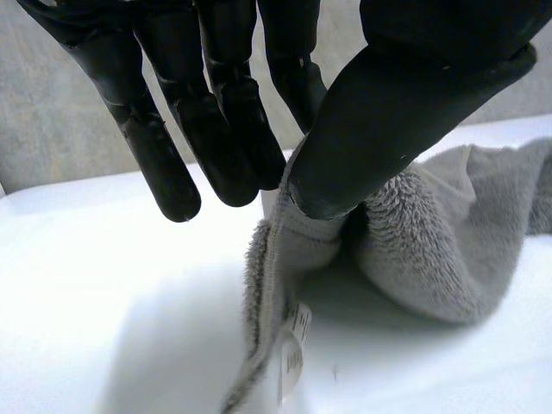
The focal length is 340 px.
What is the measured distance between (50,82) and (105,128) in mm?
105

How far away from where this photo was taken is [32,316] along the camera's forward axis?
0.266 m

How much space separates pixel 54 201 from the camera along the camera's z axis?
0.516 meters

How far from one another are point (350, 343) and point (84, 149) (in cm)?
58.2

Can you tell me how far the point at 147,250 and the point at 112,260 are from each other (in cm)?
3.4

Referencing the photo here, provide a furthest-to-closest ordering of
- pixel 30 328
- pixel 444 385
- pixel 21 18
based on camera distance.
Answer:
pixel 21 18, pixel 30 328, pixel 444 385

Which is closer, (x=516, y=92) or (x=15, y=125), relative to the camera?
(x=15, y=125)

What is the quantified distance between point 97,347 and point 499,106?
863 millimetres

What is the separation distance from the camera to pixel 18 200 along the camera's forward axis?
539 millimetres

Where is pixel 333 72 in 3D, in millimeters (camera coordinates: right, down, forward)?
(107, -260, 639)

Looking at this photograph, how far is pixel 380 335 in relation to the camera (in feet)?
0.709

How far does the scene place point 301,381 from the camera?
0.628ft

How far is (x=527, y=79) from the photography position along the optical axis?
2.390 feet

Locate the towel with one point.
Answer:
(414,250)

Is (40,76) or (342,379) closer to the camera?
(342,379)

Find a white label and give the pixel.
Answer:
[293,349]

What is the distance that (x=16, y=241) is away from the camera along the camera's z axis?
39.2cm

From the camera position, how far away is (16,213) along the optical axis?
0.483m

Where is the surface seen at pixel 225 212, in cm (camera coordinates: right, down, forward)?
(-6.3, 0.3, 41.5)
